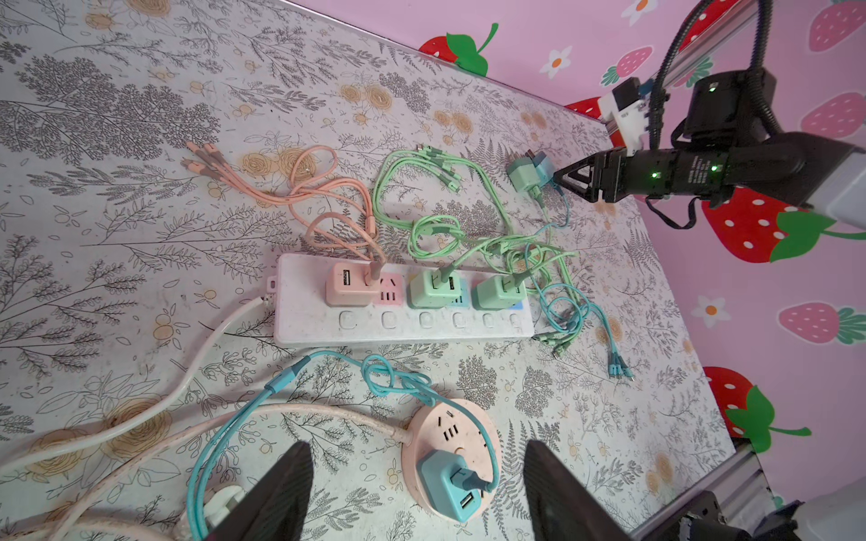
**Question:** A tray lid slides in from the camera's right side. Which is hidden last: the white power strip located at (308, 322) or the plug located at (443, 472)?
**Answer:** the white power strip

**Question:** Suppose the white power strip located at (308, 322) got nudged directly toward the plug located at (443, 472). Would it move to the right or left in the image?
**Answer:** right

